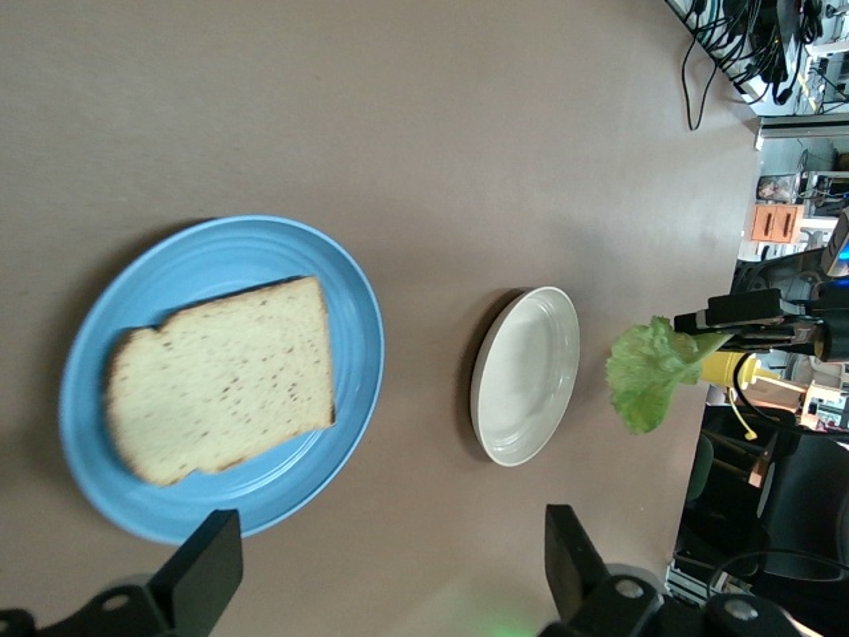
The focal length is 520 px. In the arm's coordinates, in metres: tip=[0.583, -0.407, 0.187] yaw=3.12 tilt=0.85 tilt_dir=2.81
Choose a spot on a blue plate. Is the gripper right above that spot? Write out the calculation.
Blue plate: pixel (219, 258)
Going straight down, the gripper lands at: (172, 374)
Gap right in the image ~ 0.040 m
Gap up in the image ~ 0.057 m
Image right, in the arm's axes = (cos(yaw), sin(yaw)) = (cos(3.12), sin(3.12)) = (-1.000, 0.022)
Image up, in the arm's axes = (-sin(yaw), cos(yaw)) = (-0.022, -1.000)
Move = gap right * image right + gap up * image up = 0.040 * (-1.000, 0.022) + 0.057 * (-0.022, -1.000) = (-0.041, -0.056) m
New position = tip + move = (0.583, -0.407) + (-0.041, -0.056) = (0.542, -0.463) m
Length of the move = sqrt((-0.041)**2 + (-0.056)**2) = 0.069 m
Lined up (within 0.02 m)? 0.069 >= 0.02, so no
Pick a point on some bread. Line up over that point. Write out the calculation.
Bread: pixel (207, 390)
Going straight down, the gripper lands at: (172, 374)
Gap right in the image ~ 0.017 m
Gap up in the image ~ -0.016 m
Image right, in the arm's axes = (cos(yaw), sin(yaw)) = (cos(3.12), sin(3.12)) = (-1.000, 0.022)
Image up, in the arm's axes = (-sin(yaw), cos(yaw)) = (-0.022, -1.000)
Move = gap right * image right + gap up * image up = 0.017 * (-1.000, 0.022) + (-0.016) * (-0.022, -1.000) = (-0.017, 0.016) m
New position = tip + move = (0.583, -0.407) + (-0.017, 0.016) = (0.566, -0.391) m
Length of the move = sqrt((-0.017)**2 + 0.016**2) = 0.023 m
Already lined up (within 0.02 m)? 0.023 >= 0.02, so no
